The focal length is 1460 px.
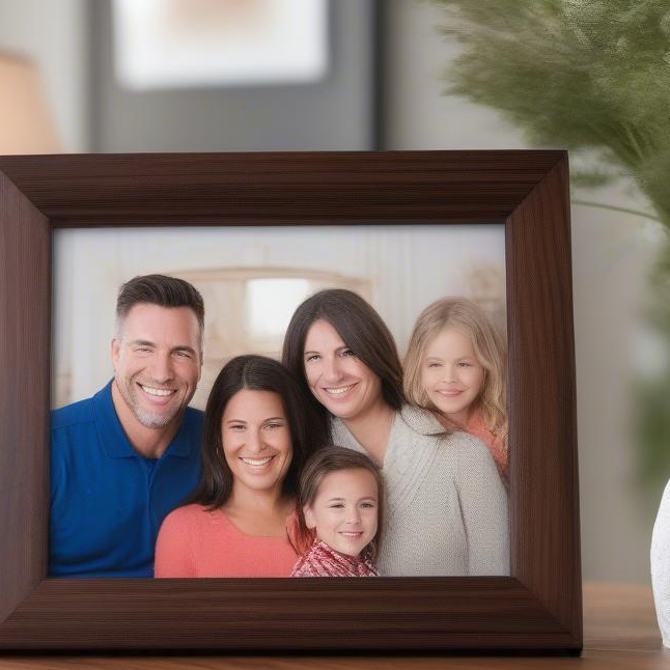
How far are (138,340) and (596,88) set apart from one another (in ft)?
1.00

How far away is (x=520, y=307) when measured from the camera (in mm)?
835

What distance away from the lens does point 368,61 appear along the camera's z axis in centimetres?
207

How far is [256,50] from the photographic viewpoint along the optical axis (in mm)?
2184

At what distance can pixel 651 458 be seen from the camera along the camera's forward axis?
190 cm

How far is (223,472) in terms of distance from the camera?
32.6 inches

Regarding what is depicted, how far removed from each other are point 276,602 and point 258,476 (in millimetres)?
71

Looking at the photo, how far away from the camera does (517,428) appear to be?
824mm

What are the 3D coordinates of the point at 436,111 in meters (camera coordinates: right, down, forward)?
(0.14, -0.31, 2.04)

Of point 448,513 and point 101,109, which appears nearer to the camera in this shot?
point 448,513

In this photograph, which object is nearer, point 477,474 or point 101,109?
point 477,474

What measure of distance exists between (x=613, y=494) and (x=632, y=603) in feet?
2.85

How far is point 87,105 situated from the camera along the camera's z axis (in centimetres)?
239

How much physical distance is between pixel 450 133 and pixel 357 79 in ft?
0.54

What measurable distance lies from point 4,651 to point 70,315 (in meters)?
0.19

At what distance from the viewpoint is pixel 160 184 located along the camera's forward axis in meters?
0.84

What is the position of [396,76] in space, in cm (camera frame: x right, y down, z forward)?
(9, -37, 208)

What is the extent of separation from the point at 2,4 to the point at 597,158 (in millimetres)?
1830

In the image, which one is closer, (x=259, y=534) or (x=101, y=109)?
(x=259, y=534)

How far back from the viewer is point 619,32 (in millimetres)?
839

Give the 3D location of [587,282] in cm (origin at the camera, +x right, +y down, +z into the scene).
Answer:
(33, -7, 192)
